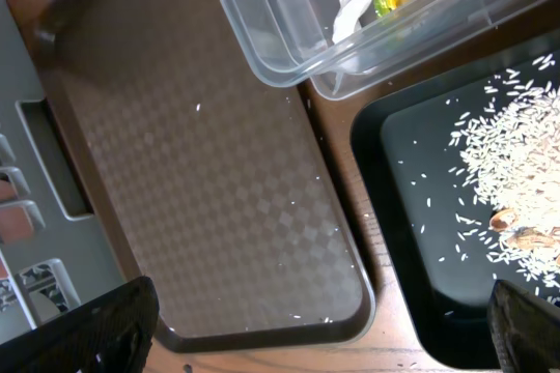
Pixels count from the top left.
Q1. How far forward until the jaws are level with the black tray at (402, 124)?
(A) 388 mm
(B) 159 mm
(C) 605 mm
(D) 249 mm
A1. (B)

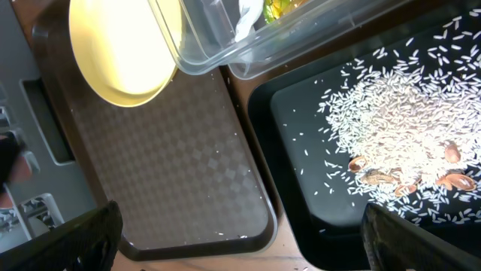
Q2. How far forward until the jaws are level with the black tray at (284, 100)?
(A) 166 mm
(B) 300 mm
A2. (A)

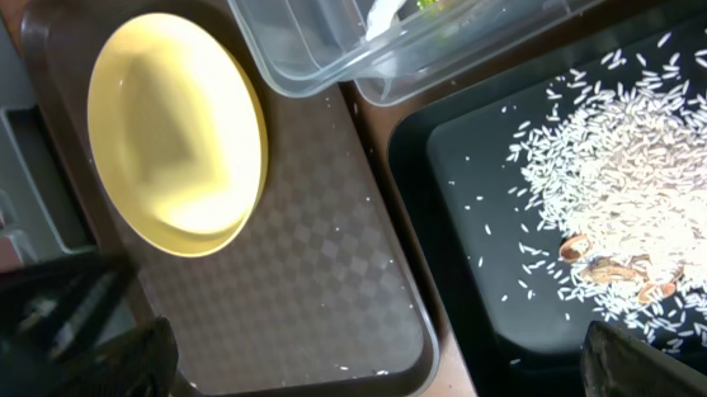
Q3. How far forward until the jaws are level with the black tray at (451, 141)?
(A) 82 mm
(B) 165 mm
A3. (B)

